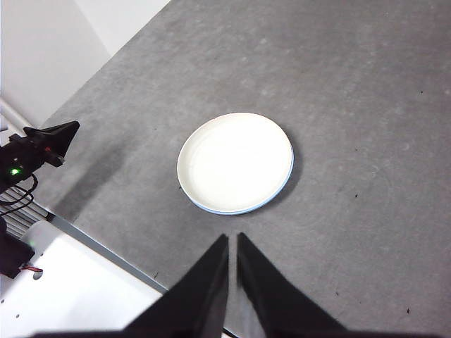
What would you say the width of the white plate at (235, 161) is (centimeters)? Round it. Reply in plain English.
The physical width of the white plate at (235, 161) comes out to 20 cm.

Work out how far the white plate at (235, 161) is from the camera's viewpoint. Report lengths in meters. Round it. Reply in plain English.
The white plate at (235, 161) has a depth from the camera of 0.56 m.

